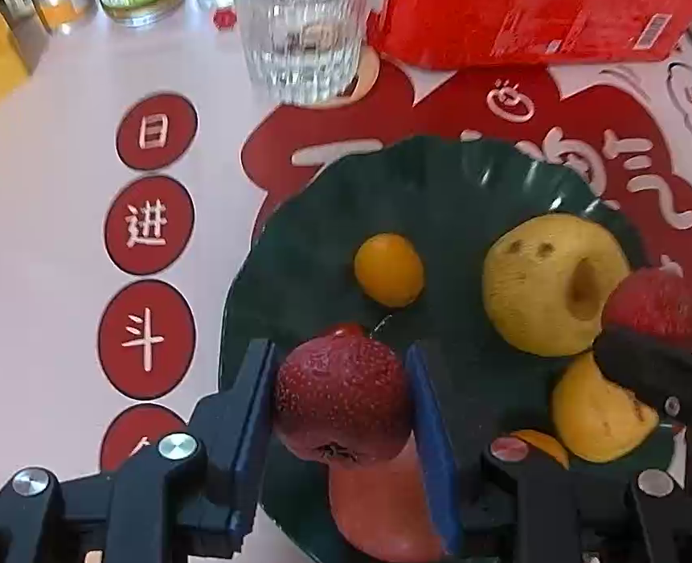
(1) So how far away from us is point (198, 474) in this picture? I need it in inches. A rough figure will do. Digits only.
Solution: 3
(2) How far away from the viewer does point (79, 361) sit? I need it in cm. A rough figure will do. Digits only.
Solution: 23
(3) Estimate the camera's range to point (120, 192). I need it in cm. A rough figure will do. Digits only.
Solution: 27
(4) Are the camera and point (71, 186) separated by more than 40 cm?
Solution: No
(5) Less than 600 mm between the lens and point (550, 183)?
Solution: Yes
